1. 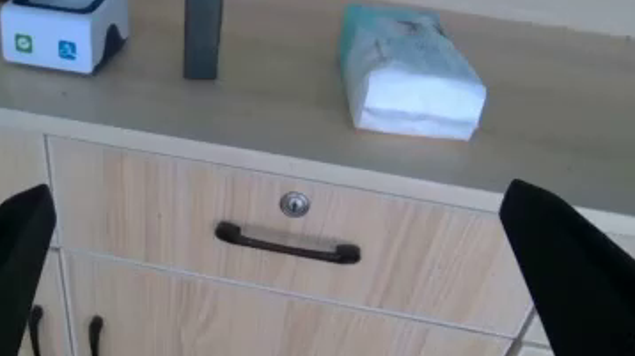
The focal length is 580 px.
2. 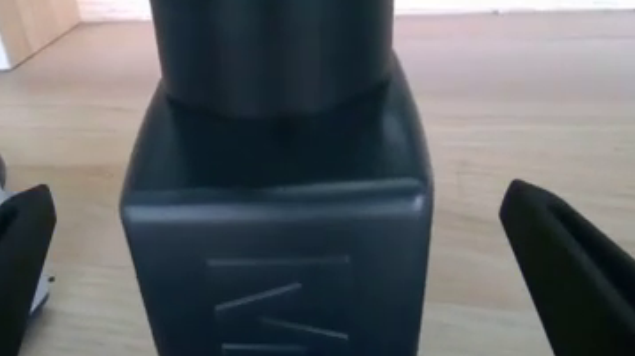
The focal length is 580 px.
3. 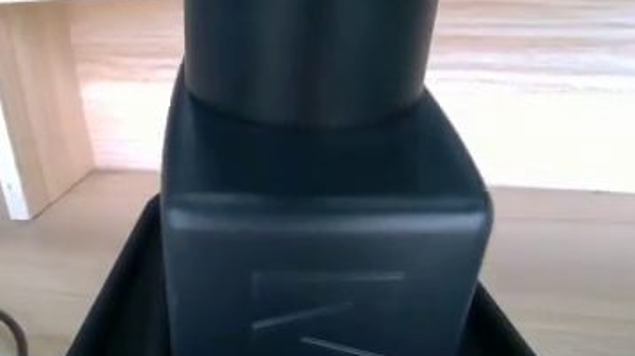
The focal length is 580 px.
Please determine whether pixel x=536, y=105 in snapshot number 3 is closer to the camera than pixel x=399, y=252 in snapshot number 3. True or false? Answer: false
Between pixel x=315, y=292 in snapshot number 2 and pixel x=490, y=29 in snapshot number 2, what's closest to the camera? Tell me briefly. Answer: Pixel x=315, y=292 in snapshot number 2 is the nearer one.
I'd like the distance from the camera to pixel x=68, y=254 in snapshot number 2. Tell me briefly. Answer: That's 0.206 m.
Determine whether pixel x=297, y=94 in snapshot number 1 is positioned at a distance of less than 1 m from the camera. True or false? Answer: true
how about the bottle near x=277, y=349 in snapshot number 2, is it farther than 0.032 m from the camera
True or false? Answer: true
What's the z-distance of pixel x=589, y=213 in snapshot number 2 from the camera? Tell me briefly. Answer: 0.214 m, roughly.
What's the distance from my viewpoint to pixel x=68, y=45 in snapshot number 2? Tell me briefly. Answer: Somewhere near 0.409 m.
